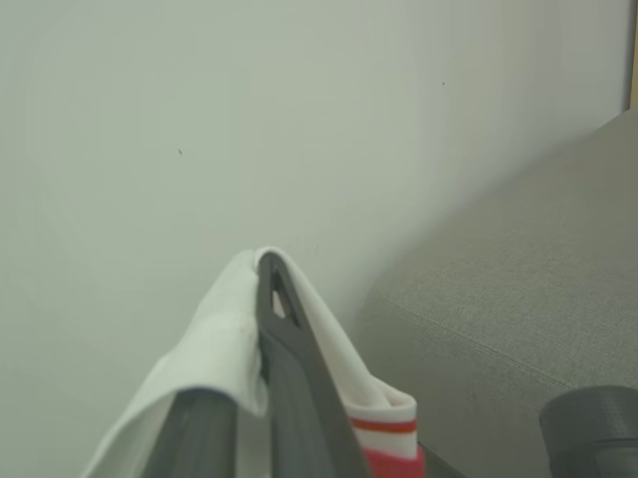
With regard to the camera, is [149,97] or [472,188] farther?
[472,188]

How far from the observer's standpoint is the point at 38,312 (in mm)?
464

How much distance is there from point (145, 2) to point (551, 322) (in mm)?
621

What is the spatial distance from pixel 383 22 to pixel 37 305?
70.8cm

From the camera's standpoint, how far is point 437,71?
0.83 meters

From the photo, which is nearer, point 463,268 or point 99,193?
point 99,193

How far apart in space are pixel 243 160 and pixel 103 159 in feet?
0.67

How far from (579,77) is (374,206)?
80.7 cm

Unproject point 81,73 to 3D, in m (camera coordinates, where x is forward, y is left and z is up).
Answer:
(0.444, 0.284, 0.202)

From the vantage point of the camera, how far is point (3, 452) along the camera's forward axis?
1.520 feet

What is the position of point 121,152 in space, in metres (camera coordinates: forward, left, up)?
(0.493, 0.256, 0.115)

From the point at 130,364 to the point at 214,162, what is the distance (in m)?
0.33

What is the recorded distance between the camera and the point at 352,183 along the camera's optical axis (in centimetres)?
75.7

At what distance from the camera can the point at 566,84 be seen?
115.8 cm

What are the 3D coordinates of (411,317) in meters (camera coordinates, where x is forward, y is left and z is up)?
(0.582, -0.128, -0.110)

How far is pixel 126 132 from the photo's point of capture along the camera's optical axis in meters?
0.49

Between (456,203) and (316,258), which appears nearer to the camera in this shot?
(316,258)

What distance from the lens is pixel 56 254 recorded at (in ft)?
1.52

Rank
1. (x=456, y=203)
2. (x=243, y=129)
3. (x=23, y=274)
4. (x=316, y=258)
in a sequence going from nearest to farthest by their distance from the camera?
(x=23, y=274) → (x=243, y=129) → (x=316, y=258) → (x=456, y=203)

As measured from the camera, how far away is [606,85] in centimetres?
131.3

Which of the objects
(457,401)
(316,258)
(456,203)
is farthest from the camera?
(456,203)

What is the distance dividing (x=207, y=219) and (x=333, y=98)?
0.30 m

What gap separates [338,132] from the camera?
711mm
